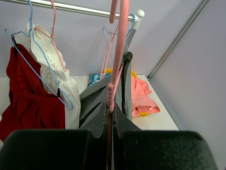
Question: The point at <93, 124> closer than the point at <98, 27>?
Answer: yep

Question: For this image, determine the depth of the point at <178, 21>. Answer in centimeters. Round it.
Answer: 87 centimeters

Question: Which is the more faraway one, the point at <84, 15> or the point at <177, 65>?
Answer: the point at <177, 65>

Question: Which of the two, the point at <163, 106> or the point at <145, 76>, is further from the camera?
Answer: the point at <145, 76>

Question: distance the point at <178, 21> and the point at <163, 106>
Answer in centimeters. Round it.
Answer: 59 centimeters

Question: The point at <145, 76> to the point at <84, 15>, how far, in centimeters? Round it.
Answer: 76 centimeters

